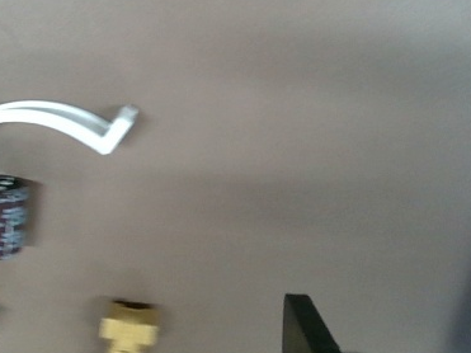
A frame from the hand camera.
**Question:** Would a small rightward shift of the gripper, as seen by the wrist camera, take it toward or away from the capacitor?
**Answer:** Away from

**Question:** To push the capacitor toward the gripper, which side of it should your hand go on, right or left, as seen from the camera?
**Answer:** Left

